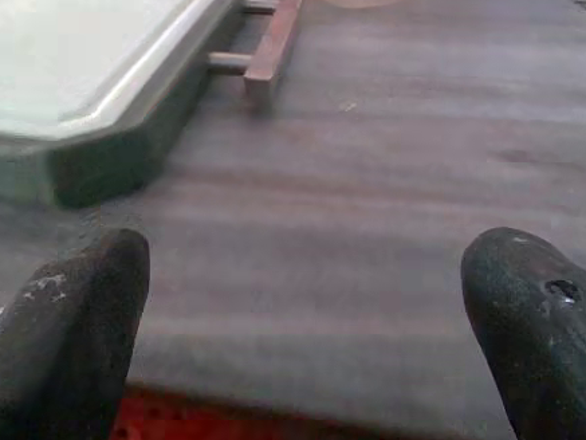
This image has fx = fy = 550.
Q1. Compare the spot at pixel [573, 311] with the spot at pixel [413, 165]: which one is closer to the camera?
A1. the spot at pixel [573, 311]

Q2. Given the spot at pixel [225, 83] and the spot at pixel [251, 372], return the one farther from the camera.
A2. the spot at pixel [225, 83]

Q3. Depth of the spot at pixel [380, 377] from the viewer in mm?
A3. 130 mm

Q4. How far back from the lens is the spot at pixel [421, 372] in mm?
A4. 131 mm

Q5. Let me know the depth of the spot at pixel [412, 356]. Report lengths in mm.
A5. 134 mm

